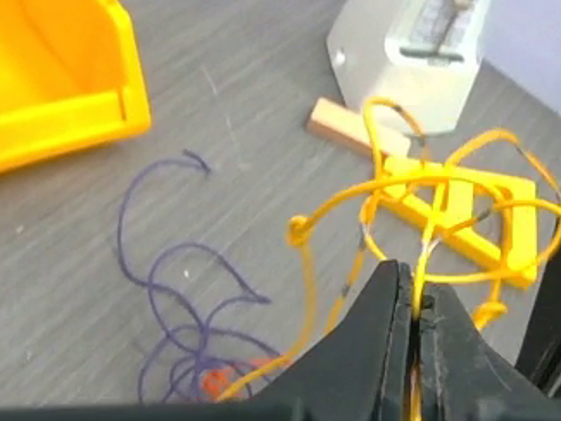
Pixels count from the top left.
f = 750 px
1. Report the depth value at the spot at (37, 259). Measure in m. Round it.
0.43
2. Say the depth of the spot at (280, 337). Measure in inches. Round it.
17
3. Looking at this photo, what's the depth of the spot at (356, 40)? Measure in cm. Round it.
57
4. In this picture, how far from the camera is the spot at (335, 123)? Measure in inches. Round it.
22
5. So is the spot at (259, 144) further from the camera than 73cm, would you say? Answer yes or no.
No
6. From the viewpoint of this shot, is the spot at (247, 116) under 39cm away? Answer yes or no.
No
